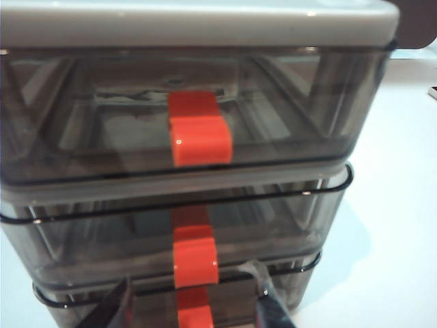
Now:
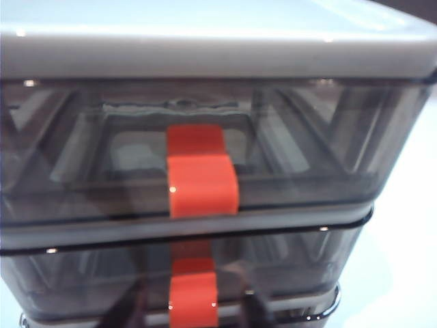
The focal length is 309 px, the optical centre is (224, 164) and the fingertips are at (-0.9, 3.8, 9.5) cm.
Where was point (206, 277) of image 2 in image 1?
[205, 237]
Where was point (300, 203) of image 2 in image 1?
[285, 160]
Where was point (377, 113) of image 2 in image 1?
[347, 81]
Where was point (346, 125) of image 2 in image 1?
[323, 92]
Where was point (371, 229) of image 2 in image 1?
[348, 206]
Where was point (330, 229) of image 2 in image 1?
[312, 193]
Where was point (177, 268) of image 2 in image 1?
[179, 229]
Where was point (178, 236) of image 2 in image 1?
[178, 195]
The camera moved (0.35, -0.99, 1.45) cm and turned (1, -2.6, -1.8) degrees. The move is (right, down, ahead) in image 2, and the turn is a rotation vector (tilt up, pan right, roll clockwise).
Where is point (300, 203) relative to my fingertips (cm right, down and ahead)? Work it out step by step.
Match in image 1: (285, 160)
Lens distortion: small
Without the rotation = (285, 160) rotated by (-1, 2.6, 1.8) degrees = (300, 168)
Parallax in y = 168 - 203 = -35 px
Pixels from centre = 168 - 164 = 4 px
Depth = (focal length · move down - pixels from centre · move ahead) / parallax = (309 · (-0.99) - 4 · 1.45) / (-35) = (-305.91 - 5.8) / (-35) = -311.71 / (-35) = 8.9 cm
Right of the camera = (x - centre x) · depth / focal length = (300 - 224) · 8.9 / 309 = 2.2 cm
Down from the camera = (y - centre y) · depth / focal length = (203 - 164) · 8.9 / 309 = 1.1 cm
From the fingertips = (right, down, depth) - fingertips = (2.2, 1.1, 8.9) - (-0.9, 3.8, 9.5) = (3.1, -2.7, -0.6) cm
Between the fingers? no
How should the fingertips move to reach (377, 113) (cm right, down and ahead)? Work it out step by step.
Match in image 1: (347, 81)
Lens distortion: small
Without the rotation = (347, 81) rotated by (-1, 2.6, 1.8) degrees = (365, 89)
Parallax in y = 89 - 113 = -24 px
Pixels from centre = 89 - 164 = -75 px
Depth = (focal length · move down - pixels from centre · move ahead) / parallax = (309 · (-0.99) - (-75) · 1.45) / (-24) = (-305.91 - (-108.75)) / (-24) = -197.16 / (-24) = 8.2 cm
Right of the camera = (x - centre x) · depth / focal length = (377 - 224) · 8.2 / 309 = 4.1 cm
Down from the camera = (y - centre y) · depth / focal length = (113 - 164) · 8.2 / 309 = -1.4 cm
From the fingertips = (right, down, depth) - fingertips = (4.1, -1.4, 8.2) - (-0.9, 3.8, 9.5) = (5.0, -5.2, -1.3) cm
Between the fingers? no
